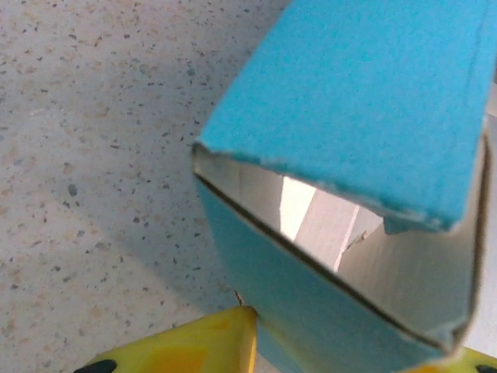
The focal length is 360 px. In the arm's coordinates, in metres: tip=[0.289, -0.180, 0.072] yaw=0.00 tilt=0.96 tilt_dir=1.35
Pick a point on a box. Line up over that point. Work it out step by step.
Box: at (364, 83)
Going straight down, the gripper lands at: (294, 327)
Offset right in the picture ≈ -0.012 m (as if seen from straight overhead; perspective puts the point's pixel right of the landing spot)
Offset up in the picture ≈ 0.018 m
Picture right, in the arm's axes = (cos(yaw), sin(yaw)) = (cos(0.00), sin(0.00)) = (1.000, 0.000)
Picture up, in the arm's axes = (-sin(yaw), cos(yaw)) = (0.000, 1.000)
Move = offset right × picture right + offset up × picture up = -0.012 × (1.000, 0.000) + 0.018 × (0.000, 1.000) = (-0.012, 0.018) m
Goal = tip + move = (0.289, -0.180) + (-0.012, 0.018) = (0.277, -0.162) m
Distance to move = √((-0.012)² + 0.018²) = 0.022 m
Lined up to begin with (within 0.02 m)? 0.022 ≥ 0.02, so no
